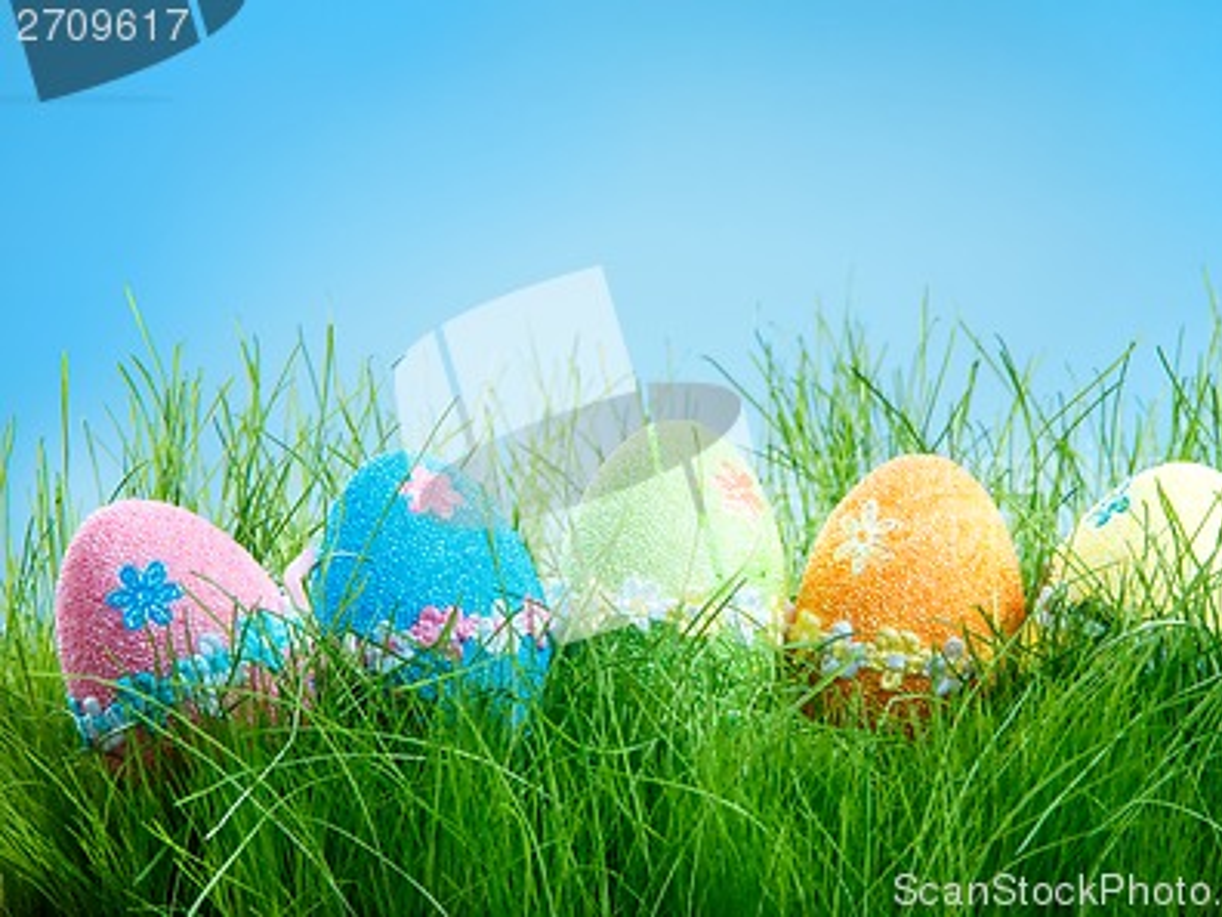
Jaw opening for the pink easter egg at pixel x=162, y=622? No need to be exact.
Around 0.05 m, I'd say.
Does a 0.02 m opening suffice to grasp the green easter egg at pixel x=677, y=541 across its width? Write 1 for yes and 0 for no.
0
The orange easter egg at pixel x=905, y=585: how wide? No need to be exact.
I'd put it at 0.04 m.
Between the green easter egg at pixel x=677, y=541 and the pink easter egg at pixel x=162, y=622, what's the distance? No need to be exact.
I'd say 0.11 m.
